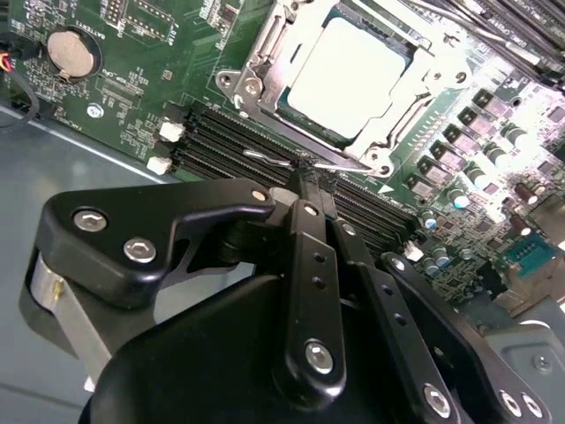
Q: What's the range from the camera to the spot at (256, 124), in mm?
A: Depth: 178mm.
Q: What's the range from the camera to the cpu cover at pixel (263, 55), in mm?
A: Depth: 152mm.
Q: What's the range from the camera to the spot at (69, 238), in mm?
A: Depth: 67mm.
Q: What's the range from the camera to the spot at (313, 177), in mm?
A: Depth: 156mm.
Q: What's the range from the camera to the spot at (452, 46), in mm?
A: Depth: 151mm.
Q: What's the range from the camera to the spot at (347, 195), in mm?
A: Depth: 198mm.
